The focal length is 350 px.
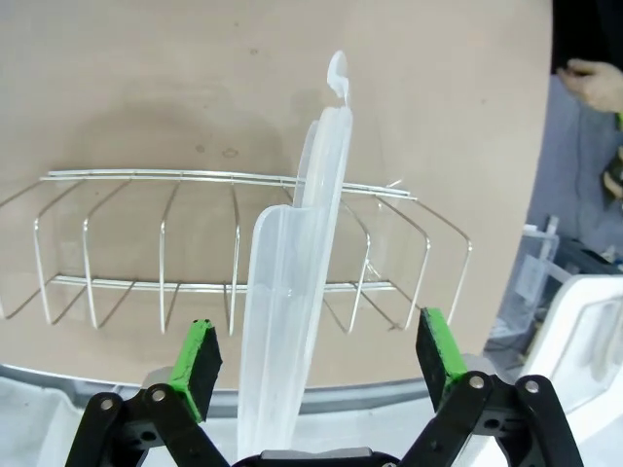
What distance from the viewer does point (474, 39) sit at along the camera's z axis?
10.46 inches

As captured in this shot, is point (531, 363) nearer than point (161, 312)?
No

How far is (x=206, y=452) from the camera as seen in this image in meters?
0.071

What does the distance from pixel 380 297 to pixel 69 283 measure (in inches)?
11.09

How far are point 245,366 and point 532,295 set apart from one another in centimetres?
185.6

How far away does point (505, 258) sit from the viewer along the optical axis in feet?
1.165

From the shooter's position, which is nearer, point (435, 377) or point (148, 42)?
point (435, 377)

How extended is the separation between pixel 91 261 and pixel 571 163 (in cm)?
207.2

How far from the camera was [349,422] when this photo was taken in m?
1.529

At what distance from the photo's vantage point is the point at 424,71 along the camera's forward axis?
26.8cm

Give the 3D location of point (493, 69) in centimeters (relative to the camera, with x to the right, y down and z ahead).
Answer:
(17.3, -16.2, 28.0)

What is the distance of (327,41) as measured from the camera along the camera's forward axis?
0.243m

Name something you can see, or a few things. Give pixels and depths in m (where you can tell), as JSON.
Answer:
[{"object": "clear lid", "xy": [293, 293]}, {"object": "rack", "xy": [235, 244], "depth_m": 0.278}]

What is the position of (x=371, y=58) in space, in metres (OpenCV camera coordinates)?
(0.048, -0.144, 0.255)

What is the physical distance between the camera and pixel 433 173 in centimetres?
30.1

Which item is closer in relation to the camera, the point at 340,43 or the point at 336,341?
the point at 340,43

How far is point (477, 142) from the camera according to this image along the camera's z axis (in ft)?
0.987

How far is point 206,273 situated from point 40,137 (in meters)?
0.180
